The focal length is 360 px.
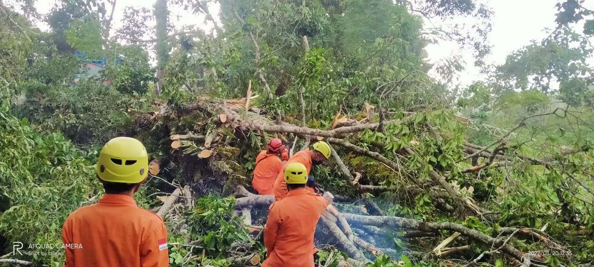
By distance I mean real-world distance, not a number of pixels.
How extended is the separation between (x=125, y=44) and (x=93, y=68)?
2.18 metres

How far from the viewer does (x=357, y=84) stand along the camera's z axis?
5750mm

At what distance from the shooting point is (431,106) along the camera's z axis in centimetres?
337

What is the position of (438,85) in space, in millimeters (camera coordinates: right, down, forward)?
(1497, -502, 3777)

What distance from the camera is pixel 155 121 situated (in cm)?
522

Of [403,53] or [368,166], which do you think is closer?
[368,166]

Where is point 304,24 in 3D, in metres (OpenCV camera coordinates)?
(0.15, -2.21, 7.23)

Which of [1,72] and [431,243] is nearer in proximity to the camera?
[431,243]

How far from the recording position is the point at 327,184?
450cm

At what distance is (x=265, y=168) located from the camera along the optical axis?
384cm

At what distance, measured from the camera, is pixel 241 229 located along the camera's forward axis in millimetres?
3031

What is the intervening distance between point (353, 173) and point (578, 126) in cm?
234

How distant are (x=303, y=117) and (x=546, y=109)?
5.18 meters

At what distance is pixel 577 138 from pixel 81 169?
4726 mm

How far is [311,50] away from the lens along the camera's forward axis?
4.96m

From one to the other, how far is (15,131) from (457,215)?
450 centimetres

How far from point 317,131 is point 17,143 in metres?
3.04

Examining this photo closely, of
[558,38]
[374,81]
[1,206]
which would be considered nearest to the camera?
[1,206]

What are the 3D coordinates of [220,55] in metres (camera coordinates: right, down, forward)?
(-1.29, -1.32, 6.05)

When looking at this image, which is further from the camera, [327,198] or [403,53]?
[403,53]

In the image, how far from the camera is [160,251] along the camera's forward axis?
4.37 feet

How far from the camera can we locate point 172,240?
9.87ft

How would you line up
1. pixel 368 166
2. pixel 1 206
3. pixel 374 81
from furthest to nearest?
pixel 374 81 > pixel 368 166 > pixel 1 206
